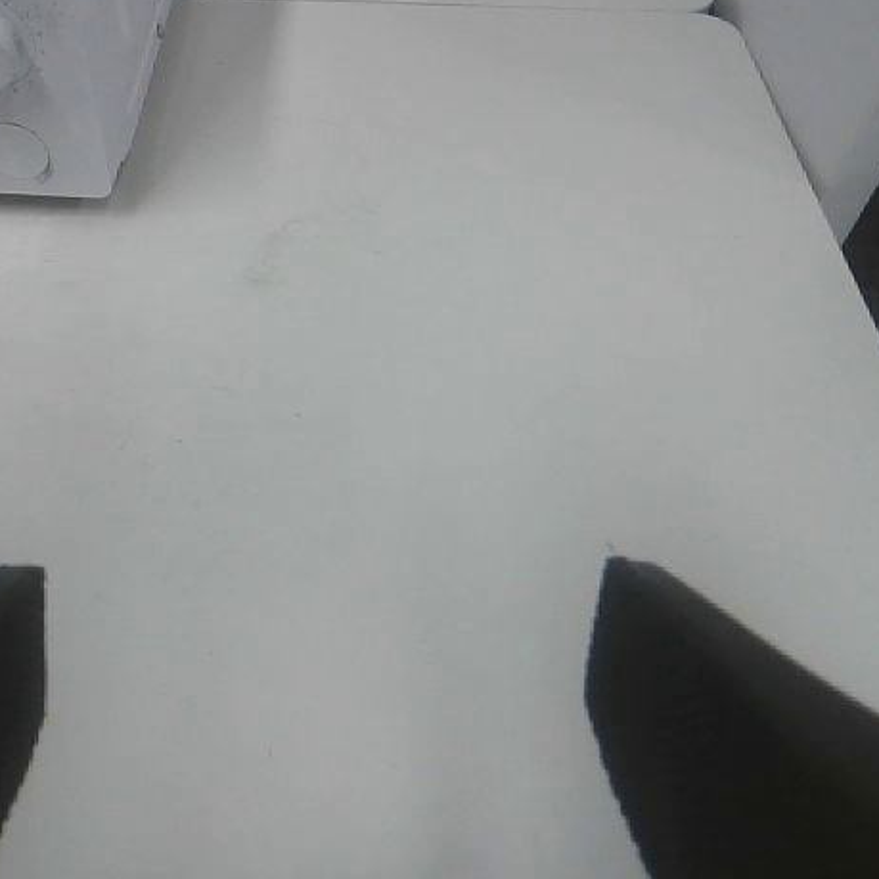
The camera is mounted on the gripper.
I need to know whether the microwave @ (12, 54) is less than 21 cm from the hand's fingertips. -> No.
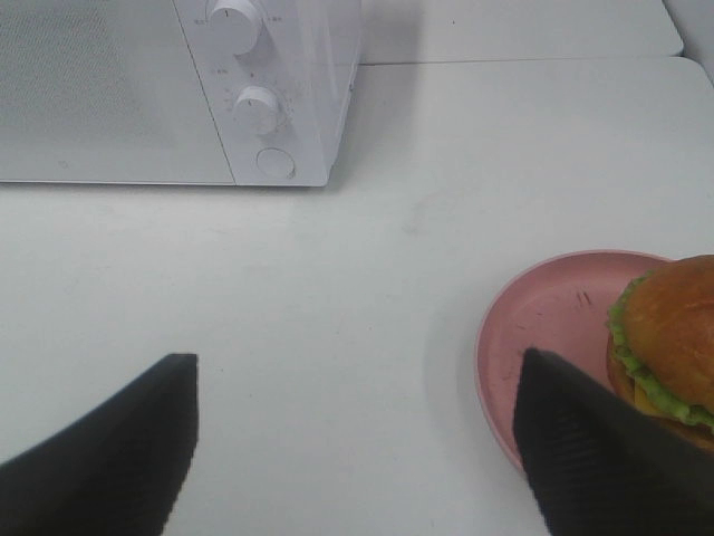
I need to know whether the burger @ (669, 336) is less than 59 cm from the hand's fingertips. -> Yes.
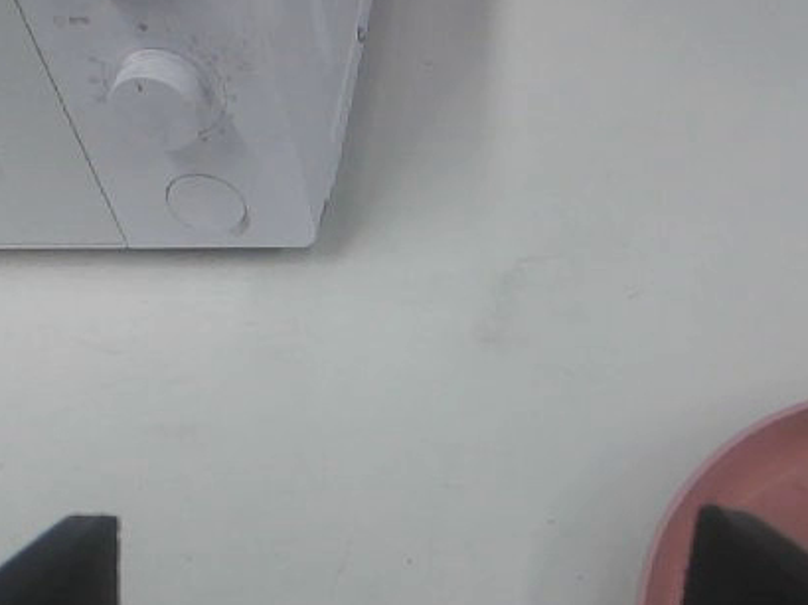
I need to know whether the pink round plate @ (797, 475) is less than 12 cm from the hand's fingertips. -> No.
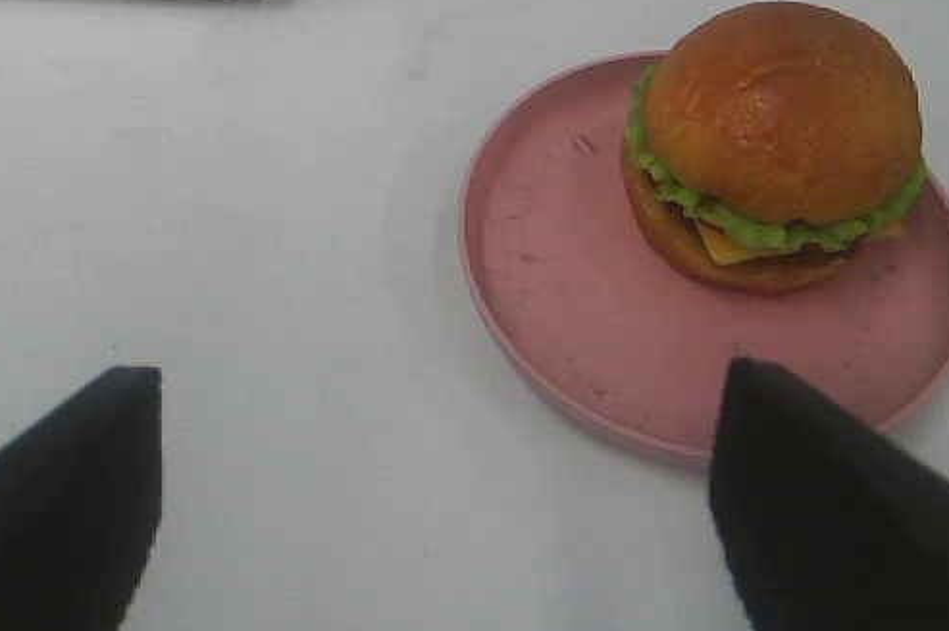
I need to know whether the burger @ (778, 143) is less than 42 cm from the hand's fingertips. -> Yes.
